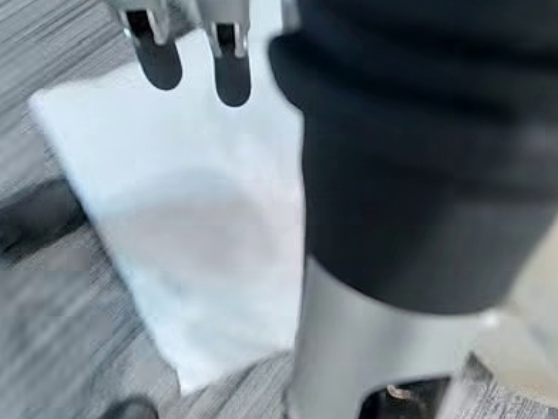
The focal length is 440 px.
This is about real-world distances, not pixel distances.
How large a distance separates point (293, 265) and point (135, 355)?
0.233 m

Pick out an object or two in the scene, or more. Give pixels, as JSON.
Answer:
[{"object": "white cushion", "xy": [194, 223]}]

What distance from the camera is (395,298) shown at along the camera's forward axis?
65 mm

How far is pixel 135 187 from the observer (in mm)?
540

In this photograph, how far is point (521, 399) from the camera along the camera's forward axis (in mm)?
778

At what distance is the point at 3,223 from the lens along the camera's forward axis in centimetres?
52.5

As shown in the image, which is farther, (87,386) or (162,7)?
(87,386)

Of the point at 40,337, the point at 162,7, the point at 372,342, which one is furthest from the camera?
the point at 40,337

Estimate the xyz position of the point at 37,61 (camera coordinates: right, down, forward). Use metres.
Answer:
(-0.318, -0.194, 0.601)

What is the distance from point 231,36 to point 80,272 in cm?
45.5

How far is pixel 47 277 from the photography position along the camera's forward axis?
529mm

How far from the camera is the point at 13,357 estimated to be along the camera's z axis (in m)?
0.514

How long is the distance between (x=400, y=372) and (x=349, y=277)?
1.8 centimetres

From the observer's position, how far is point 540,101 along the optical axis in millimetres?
52

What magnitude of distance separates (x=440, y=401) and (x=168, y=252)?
0.486 meters

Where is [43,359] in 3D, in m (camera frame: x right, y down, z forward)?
(-0.278, 0.178, 0.523)

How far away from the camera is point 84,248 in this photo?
54.4 centimetres
